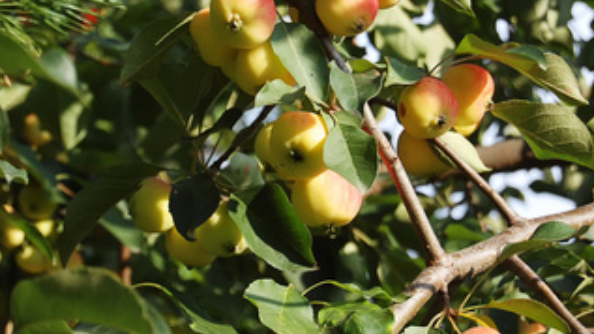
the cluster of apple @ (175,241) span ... 3 in
